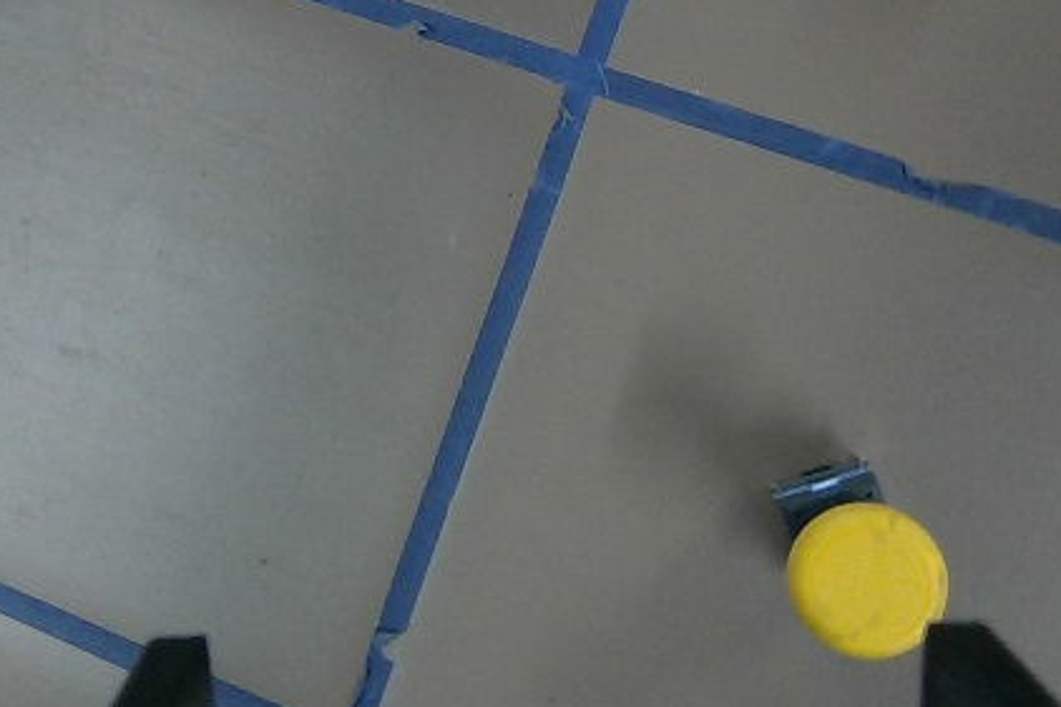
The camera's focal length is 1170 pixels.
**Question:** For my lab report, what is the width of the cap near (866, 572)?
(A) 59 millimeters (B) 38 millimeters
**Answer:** B

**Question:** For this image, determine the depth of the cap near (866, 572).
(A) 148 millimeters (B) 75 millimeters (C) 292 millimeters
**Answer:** C

